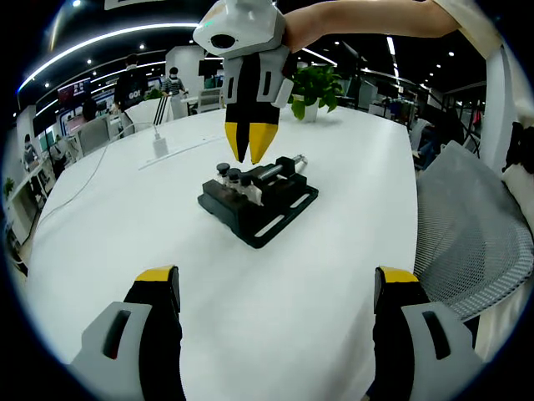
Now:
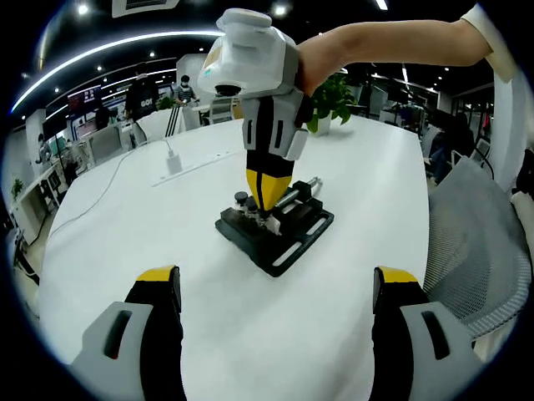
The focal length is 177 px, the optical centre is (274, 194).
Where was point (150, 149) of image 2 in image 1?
[138, 136]
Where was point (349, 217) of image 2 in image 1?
[335, 197]
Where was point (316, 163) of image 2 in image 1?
[302, 145]
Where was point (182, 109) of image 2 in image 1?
[170, 98]
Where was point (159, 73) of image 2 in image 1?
[149, 66]
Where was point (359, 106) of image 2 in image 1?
[347, 98]
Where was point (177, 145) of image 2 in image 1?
[164, 132]
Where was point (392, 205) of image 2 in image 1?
[379, 184]
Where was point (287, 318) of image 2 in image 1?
[270, 291]
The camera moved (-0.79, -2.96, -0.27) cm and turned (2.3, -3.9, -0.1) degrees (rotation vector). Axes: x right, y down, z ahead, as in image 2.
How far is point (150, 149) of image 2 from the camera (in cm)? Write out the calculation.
Same point in image 1: (138, 136)
Lens distortion: too large to triangulate
Estimated depth ≈ 68.1 cm
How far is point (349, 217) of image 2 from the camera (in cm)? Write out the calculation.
Same point in image 1: (335, 197)
Lens distortion: too large to triangulate
Estimated depth ≈ 28.7 cm
